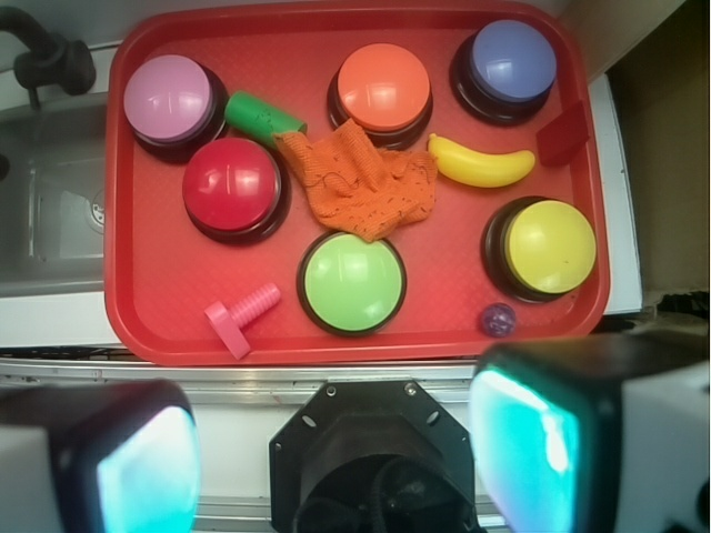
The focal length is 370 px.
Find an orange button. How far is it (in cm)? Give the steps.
Location: (384, 89)
Edges: (337, 88), (430, 88)
Apparent size = 430 - 337 = 93 px
True size ≈ 7.1 cm
Distance from the camera = focal length * true size / apparent size = 370 * 7.1 / 93 = 28.2 cm
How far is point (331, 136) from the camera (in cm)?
28.5
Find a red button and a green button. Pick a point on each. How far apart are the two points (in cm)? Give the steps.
Red button: pixel (232, 187), depth ≈ 26.4 cm
Green button: pixel (351, 281), depth ≈ 26.1 cm
Difference in the image plane ≈ 10.9 cm
Depth difference = 26.4 - 26.1 = 0.3 cm
Total distance = sqrt(difference in the image plane^2 + depth difference^2) = sqrt(10.9^2 + 0.3^2) = 10.9 cm
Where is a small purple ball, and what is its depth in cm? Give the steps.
Location: (496, 322)
Edges: (479, 320), (516, 320)
Apparent size = 516 - 479 = 37 px
True size ≈ 2.8 cm
Distance from the camera = focal length * true size / apparent size = 370 * 2.8 / 37 = 28.0 cm
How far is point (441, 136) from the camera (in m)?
0.307
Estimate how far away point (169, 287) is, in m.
0.294
